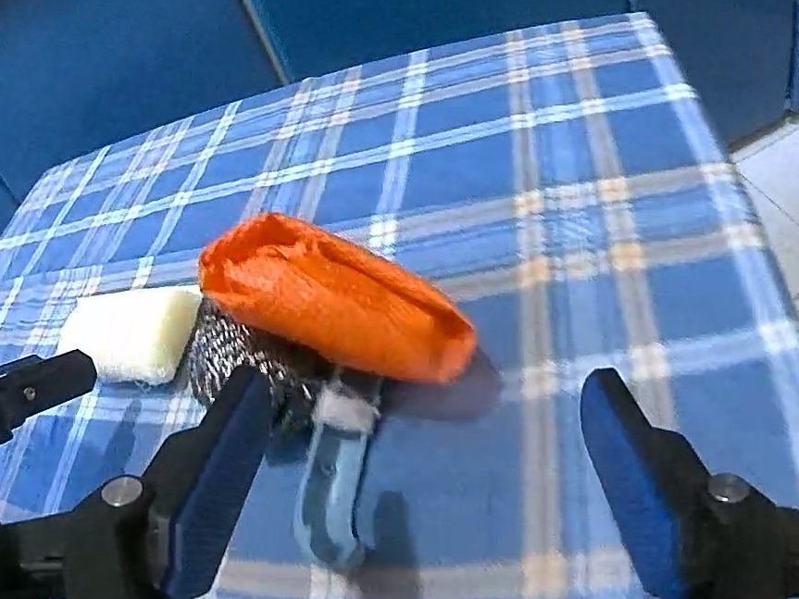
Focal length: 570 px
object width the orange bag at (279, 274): 3 cm.
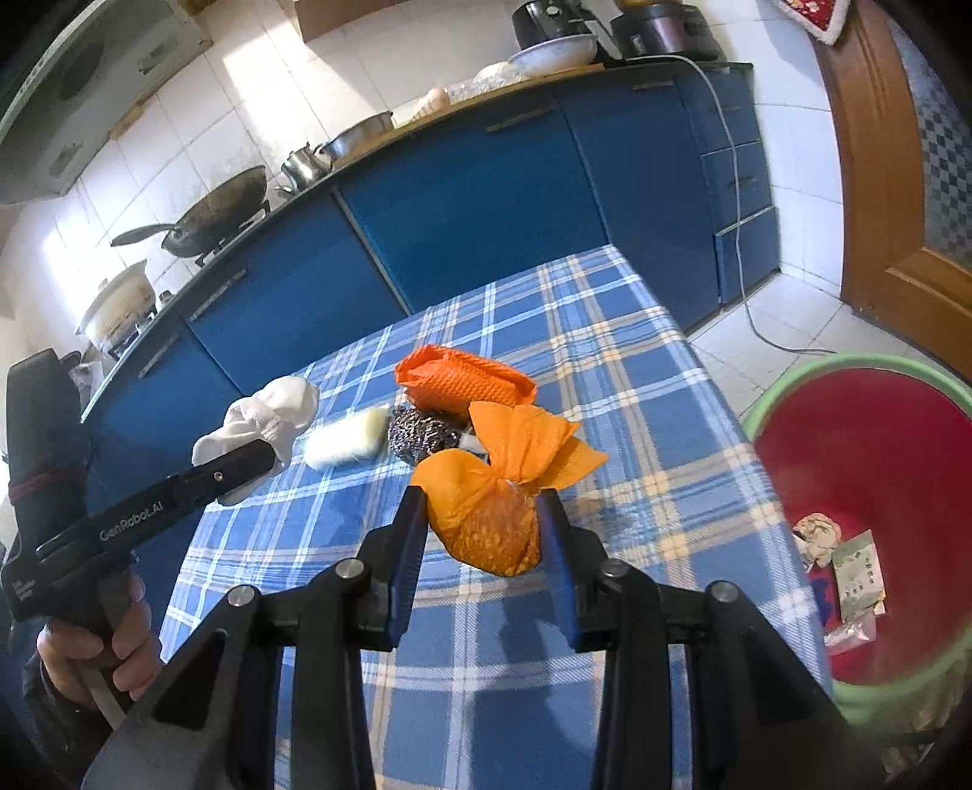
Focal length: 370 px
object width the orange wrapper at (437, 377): 4 cm.
